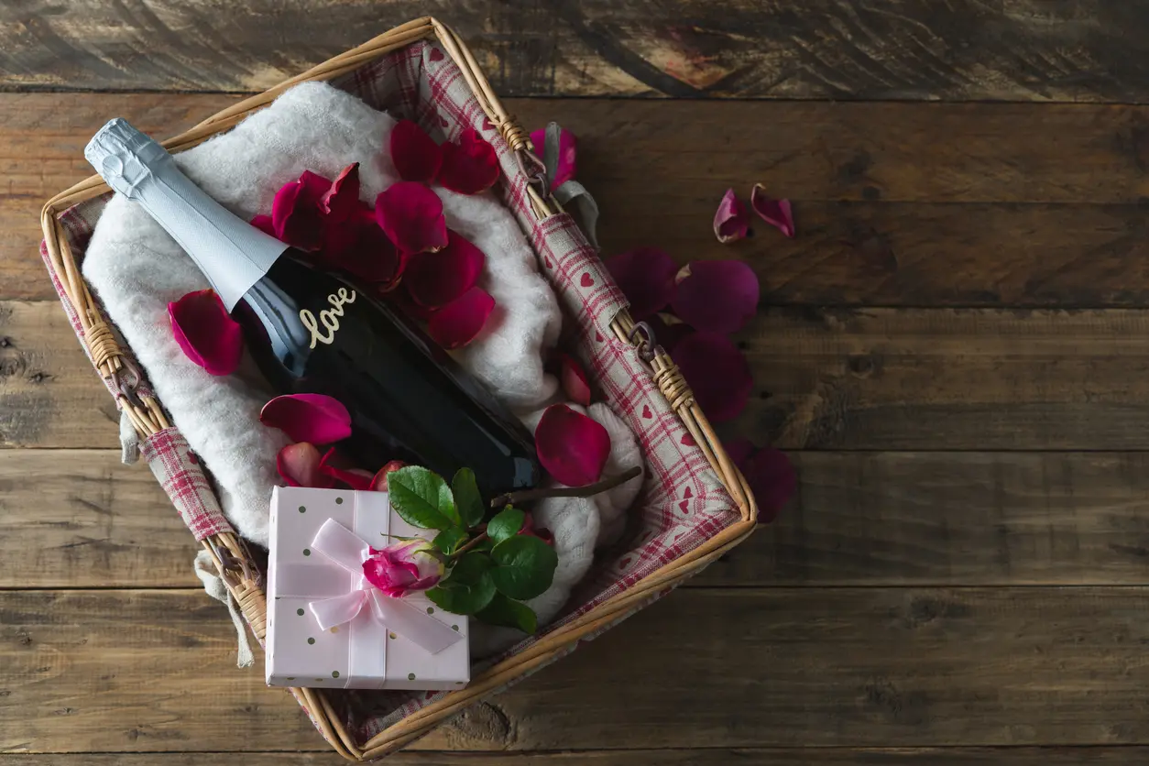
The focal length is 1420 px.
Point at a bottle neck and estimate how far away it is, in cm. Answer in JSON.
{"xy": [185, 213], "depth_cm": 78.6}
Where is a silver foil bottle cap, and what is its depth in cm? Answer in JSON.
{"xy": [125, 155], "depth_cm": 77.2}
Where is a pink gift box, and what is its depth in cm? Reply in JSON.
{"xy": [330, 581], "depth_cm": 73.8}
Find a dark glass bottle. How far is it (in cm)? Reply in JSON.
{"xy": [326, 330], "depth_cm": 79.8}
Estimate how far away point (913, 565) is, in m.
0.950
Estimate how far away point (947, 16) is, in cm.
101.9
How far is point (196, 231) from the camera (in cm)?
78.9
